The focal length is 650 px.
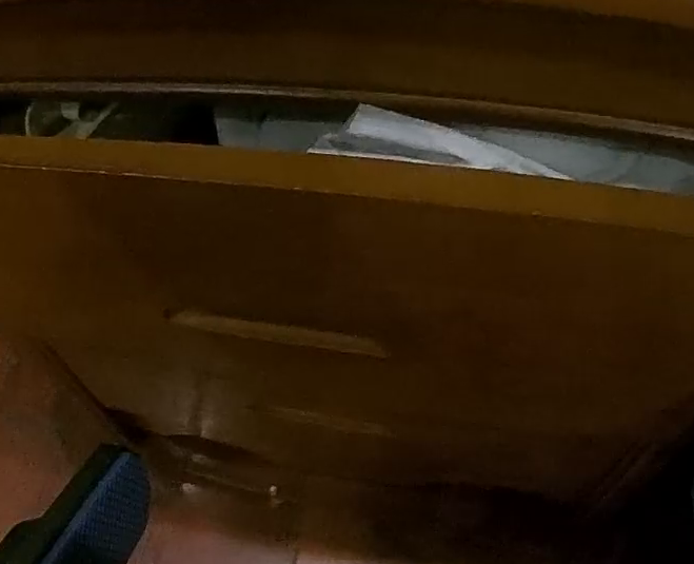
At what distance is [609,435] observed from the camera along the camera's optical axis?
12.33 inches

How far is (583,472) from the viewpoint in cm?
38.1

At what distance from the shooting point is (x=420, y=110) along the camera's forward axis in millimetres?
191

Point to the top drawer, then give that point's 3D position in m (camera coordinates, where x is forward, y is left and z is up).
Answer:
(342, 265), at (0.216, 0.001, 0.006)

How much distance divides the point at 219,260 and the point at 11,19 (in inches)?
4.51

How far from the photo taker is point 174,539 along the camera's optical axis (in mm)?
489

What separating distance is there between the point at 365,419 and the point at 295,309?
0.12 meters

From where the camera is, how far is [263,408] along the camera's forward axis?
37.1 cm

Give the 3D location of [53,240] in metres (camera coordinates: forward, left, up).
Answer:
(0.244, 0.120, 0.016)

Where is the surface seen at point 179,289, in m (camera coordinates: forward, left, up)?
(0.258, 0.068, -0.003)

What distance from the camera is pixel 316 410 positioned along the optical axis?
13.93 inches

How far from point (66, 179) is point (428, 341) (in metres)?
0.15

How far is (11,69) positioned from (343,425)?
0.850 ft

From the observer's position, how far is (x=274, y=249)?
21.7 centimetres

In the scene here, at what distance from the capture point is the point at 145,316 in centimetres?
28.7

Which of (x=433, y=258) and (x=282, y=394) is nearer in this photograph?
(x=433, y=258)

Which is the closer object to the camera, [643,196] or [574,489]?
[643,196]

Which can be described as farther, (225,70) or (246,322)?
(246,322)
